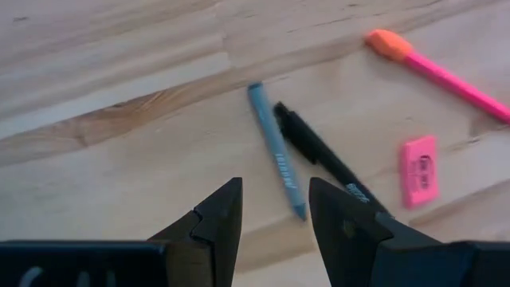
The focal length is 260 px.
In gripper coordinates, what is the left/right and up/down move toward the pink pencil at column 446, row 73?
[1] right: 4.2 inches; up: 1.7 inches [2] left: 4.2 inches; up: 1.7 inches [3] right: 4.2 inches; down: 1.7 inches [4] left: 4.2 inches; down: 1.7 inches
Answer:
[1] right: 4.2 inches; up: 1.7 inches
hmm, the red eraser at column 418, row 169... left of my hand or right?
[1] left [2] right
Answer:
[2] right
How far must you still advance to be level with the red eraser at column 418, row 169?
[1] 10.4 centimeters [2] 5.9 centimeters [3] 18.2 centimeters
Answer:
[2] 5.9 centimeters
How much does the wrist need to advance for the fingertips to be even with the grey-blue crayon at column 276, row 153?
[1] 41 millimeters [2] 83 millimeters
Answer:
[1] 41 millimeters
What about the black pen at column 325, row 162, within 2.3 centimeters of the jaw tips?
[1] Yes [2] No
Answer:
[2] No
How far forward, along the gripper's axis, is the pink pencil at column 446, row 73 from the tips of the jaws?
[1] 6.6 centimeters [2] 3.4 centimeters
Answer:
[1] 6.6 centimeters
